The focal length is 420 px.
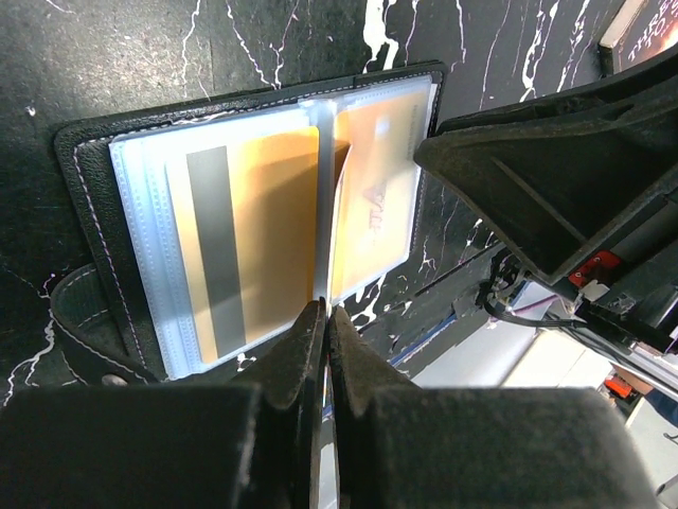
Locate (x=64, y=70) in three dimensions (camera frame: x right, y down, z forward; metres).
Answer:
(-0.062, -0.043, 0.095)

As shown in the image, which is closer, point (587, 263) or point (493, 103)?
point (587, 263)

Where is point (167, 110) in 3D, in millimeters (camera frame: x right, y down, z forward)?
(-46, -41, 116)

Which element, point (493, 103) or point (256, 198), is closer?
point (256, 198)

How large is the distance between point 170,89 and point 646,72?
162mm

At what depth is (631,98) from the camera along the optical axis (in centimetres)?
13.3

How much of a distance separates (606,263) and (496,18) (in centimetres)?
12.6

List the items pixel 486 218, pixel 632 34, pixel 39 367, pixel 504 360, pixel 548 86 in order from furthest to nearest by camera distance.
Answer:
pixel 504 360
pixel 632 34
pixel 548 86
pixel 486 218
pixel 39 367

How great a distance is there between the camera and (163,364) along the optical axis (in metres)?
0.154

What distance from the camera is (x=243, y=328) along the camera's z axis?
0.553ft

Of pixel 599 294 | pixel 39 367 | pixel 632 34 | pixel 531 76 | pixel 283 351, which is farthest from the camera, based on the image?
pixel 632 34

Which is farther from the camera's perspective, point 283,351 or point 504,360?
point 504,360

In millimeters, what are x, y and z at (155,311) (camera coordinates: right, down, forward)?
(-59, 18, 138)

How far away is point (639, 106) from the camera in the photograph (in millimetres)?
124

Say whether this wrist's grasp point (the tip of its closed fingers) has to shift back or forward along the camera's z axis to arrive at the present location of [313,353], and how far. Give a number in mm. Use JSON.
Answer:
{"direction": "back", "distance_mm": 53}

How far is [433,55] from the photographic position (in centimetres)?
18.0

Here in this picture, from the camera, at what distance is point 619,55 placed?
302 mm

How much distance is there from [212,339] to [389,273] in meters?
0.129

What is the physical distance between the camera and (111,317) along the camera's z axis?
0.442 feet

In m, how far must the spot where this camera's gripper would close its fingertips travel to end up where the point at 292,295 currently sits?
0.035

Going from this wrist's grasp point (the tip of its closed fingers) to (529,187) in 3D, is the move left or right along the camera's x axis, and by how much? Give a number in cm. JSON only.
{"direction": "right", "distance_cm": 7.9}

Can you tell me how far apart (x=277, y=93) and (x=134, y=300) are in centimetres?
8.1

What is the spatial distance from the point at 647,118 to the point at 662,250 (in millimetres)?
43

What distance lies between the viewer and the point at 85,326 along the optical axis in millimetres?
130

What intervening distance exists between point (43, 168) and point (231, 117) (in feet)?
0.167

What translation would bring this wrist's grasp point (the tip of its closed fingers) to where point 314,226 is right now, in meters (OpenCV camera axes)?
(-0.005, -0.031, 0.018)

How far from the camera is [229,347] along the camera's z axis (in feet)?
0.550
